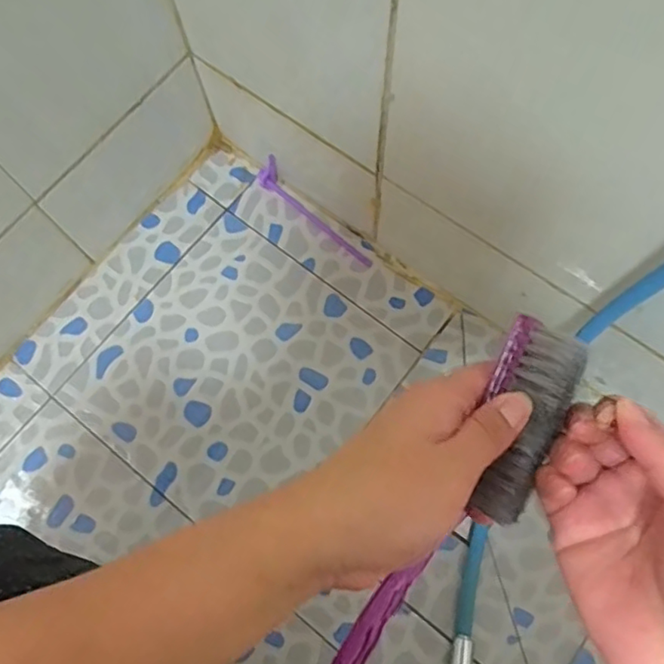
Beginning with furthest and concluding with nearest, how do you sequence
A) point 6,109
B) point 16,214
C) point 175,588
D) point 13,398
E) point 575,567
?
point 13,398 > point 16,214 > point 6,109 > point 575,567 > point 175,588

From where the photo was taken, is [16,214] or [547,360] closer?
[547,360]

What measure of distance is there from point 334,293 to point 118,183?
271mm

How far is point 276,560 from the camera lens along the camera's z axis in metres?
0.23

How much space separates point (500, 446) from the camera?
0.26 meters

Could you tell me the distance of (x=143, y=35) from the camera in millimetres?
572

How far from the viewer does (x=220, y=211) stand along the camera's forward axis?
0.74m

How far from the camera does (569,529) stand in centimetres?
27.2

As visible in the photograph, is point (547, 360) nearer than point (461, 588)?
Yes

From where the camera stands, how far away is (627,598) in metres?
0.24

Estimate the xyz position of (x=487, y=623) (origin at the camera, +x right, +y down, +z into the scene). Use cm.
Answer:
(15.6, 29.3, 60.0)

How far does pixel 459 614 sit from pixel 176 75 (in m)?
0.62

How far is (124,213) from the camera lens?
2.311 ft

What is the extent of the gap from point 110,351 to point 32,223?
0.17 m

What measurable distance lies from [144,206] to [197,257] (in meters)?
0.09

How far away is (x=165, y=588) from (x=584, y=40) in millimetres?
635

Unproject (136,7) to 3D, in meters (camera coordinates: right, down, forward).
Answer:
(-0.180, -0.298, 0.548)

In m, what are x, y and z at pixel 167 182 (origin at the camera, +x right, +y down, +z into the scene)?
(-0.202, -0.183, 0.732)

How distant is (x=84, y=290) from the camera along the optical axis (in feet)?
2.32

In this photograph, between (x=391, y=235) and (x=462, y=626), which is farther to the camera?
(x=391, y=235)

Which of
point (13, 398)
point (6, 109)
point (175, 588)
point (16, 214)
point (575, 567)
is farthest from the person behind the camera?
point (13, 398)

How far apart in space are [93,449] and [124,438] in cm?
3.5

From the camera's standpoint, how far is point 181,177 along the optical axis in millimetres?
744
